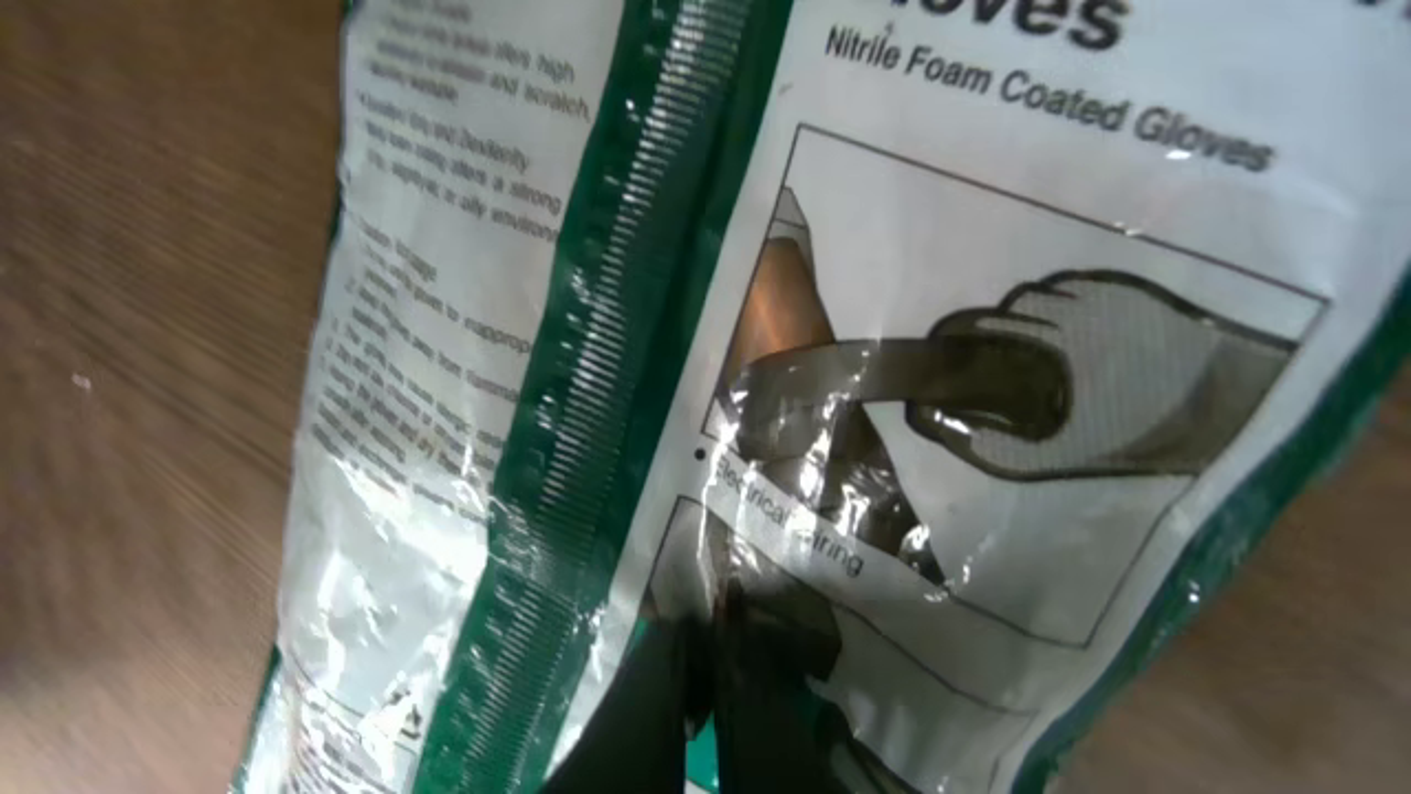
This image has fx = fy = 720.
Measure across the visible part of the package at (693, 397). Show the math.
Actual size ≈ 13.9 cm
Edge pixels: (305, 397), (1372, 397)
Apparent size = 1372 - 305 = 1067 px
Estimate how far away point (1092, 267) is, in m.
0.065
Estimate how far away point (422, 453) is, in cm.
10.9
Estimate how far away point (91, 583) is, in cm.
19.9
